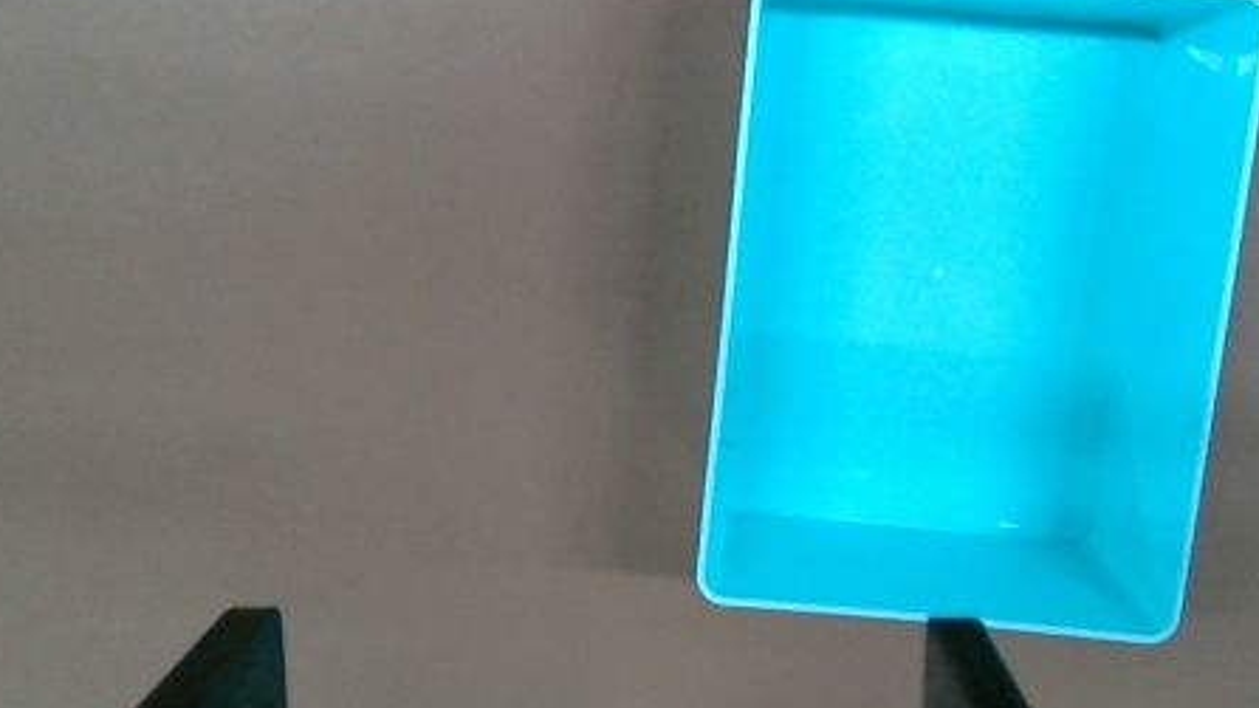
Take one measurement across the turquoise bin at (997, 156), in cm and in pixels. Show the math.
Real size ≈ 25.8 cm
Edge pixels: (729, 272), (1226, 319)
Size in the image = √((1226 − 729)² + (319 − 272)²) = 499 px
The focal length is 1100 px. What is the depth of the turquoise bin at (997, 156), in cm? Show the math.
Depth = focal length × real size ÷ size in the image = 1100 × 25.8 ÷ 499 = 56.9 cm
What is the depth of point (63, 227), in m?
0.630
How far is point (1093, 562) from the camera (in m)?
0.604
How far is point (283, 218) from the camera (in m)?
0.626
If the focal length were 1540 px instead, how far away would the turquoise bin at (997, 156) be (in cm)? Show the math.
Depth = focal length × real size ÷ size in the image = 1540 × 25.8 ÷ 499 = 79.6 cm
